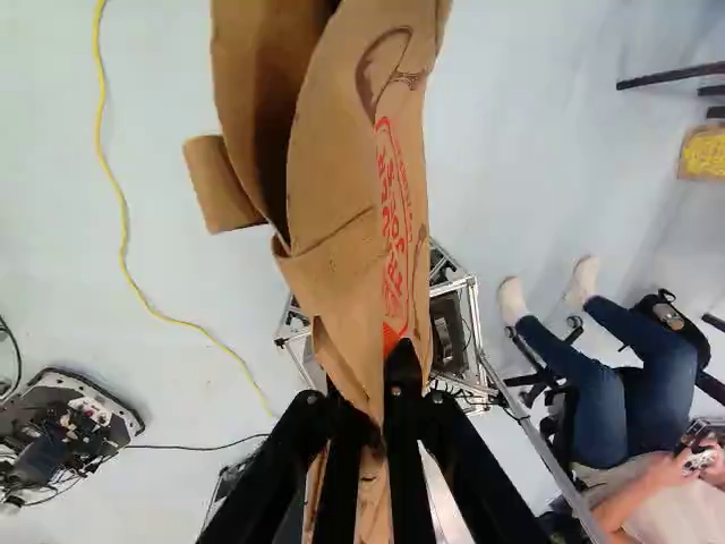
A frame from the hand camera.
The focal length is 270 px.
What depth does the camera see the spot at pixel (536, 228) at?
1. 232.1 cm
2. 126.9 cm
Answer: 2
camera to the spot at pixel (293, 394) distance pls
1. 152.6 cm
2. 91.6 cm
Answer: 1
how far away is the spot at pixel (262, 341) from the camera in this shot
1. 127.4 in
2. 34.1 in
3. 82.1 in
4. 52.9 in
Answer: 4
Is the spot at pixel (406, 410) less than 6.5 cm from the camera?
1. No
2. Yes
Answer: 1
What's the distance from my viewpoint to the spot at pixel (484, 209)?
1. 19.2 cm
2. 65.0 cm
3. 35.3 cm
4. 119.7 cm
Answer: 4
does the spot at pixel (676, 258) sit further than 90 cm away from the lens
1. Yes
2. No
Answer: 1
